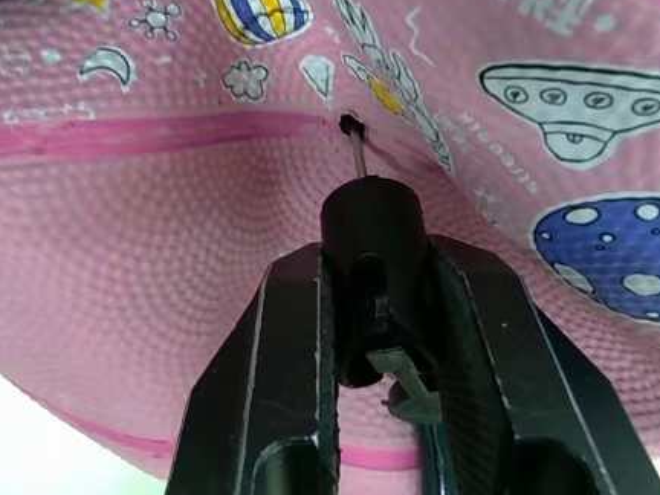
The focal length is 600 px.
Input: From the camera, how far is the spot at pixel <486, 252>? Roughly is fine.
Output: 3 inches
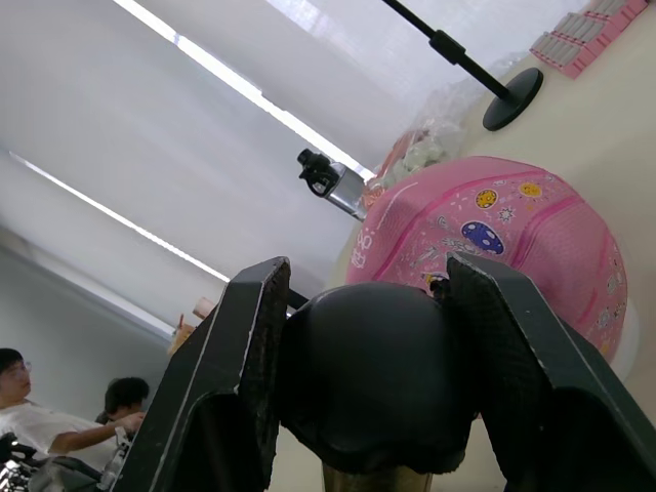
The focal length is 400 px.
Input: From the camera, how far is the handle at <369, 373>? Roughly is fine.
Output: 3 inches
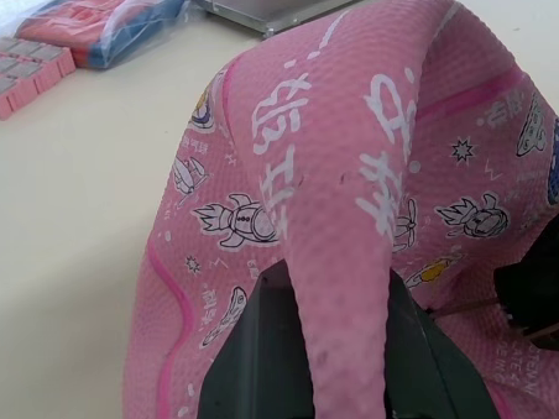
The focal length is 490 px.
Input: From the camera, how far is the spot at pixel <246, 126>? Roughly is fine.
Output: 3 inches
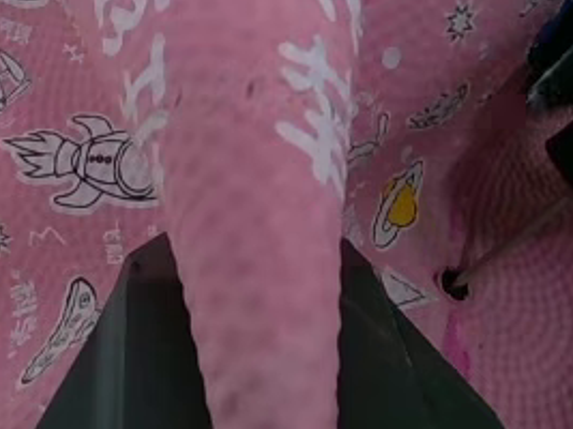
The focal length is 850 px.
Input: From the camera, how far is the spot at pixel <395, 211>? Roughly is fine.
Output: 6 inches
